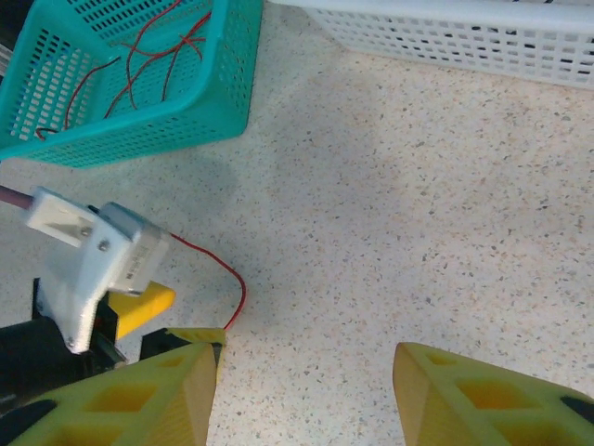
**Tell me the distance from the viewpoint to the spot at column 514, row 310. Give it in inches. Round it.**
9

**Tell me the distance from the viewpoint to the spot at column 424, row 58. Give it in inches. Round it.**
12

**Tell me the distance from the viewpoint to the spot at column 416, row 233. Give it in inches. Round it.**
11

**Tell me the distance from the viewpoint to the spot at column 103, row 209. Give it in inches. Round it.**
8

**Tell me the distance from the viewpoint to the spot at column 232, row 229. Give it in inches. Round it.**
14

